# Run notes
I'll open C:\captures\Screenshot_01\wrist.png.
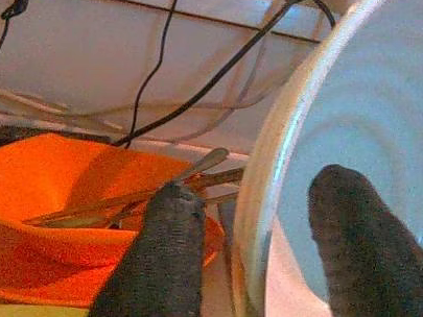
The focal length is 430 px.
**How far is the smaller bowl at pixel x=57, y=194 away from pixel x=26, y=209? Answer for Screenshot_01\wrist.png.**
43 mm.

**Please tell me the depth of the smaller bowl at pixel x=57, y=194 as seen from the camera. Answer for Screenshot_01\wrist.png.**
394 mm.

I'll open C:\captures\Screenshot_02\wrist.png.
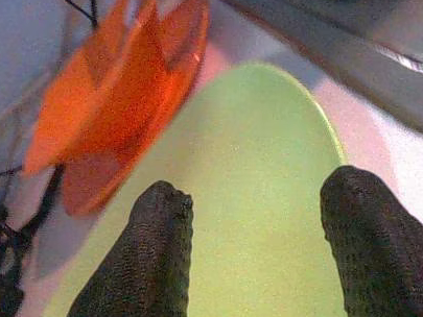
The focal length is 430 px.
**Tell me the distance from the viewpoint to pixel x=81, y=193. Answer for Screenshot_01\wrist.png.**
408 mm.

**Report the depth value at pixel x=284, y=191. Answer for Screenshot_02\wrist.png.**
188 mm.

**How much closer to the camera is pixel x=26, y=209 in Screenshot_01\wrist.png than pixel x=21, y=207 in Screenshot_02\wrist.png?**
200 mm.

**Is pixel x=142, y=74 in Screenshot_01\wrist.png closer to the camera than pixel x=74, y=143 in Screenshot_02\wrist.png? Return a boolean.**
False

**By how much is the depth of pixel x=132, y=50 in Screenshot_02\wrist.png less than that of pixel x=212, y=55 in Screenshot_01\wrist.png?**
219 mm.

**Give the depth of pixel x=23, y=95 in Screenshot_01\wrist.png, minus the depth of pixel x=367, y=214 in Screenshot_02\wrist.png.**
453 mm.

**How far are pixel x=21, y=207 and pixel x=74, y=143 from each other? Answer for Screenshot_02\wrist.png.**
291 mm.

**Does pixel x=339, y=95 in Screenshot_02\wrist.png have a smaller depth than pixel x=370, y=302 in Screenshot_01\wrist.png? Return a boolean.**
False

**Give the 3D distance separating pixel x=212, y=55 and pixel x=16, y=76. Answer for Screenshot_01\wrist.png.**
243 mm.

